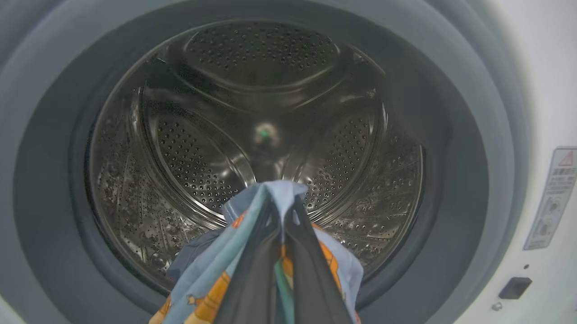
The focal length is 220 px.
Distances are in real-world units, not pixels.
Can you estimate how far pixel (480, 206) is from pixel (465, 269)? 49 mm
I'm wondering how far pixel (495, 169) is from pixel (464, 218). 49 mm
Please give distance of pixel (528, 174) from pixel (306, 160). 352 mm
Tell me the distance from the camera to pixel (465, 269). 144 mm
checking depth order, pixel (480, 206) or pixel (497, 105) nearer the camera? pixel (497, 105)
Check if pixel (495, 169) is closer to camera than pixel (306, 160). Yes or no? yes
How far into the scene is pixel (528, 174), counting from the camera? 107 mm
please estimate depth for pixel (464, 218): 145 mm
